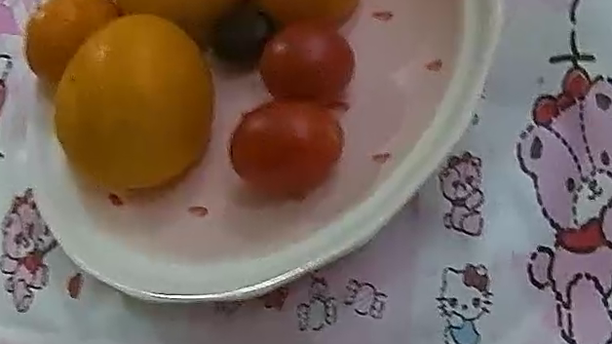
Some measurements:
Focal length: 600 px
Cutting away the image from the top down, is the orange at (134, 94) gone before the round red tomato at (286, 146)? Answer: Yes.
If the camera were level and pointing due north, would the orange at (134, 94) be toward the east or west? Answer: West.
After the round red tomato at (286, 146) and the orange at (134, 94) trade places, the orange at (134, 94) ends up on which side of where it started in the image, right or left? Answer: Right.
